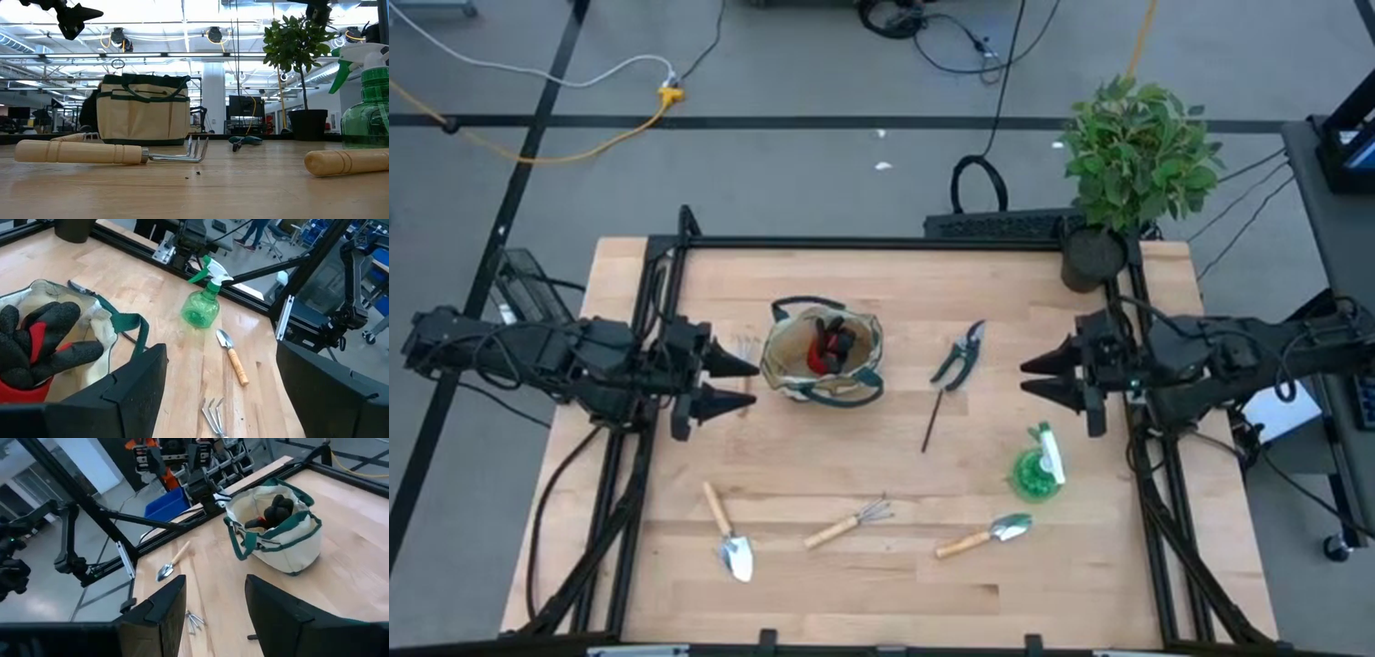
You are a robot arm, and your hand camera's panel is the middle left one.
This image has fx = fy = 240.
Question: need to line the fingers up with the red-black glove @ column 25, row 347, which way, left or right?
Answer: left

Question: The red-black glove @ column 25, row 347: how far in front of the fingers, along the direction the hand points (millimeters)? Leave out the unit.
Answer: 100

